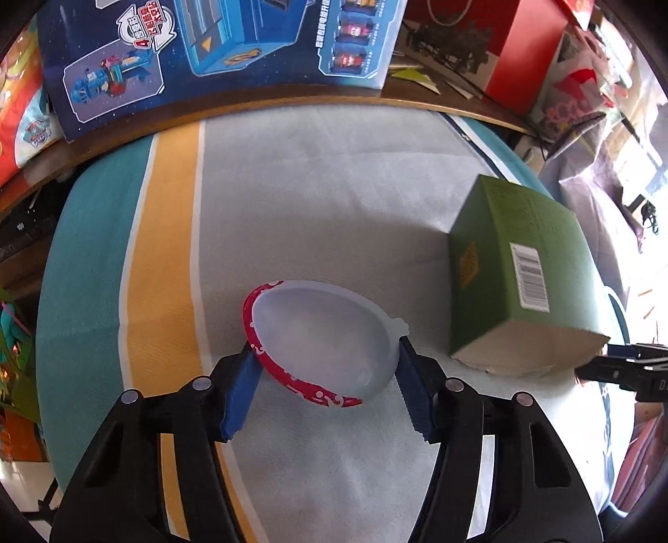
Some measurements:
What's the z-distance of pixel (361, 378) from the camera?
3.7 inches
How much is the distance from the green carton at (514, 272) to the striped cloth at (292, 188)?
5.9 inches
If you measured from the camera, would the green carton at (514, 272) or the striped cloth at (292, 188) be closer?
the green carton
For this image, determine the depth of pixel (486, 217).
4.5 inches
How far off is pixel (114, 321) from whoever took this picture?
4.4 inches
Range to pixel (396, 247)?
6.5 inches
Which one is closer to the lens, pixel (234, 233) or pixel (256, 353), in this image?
pixel (256, 353)
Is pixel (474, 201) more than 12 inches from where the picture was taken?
nope
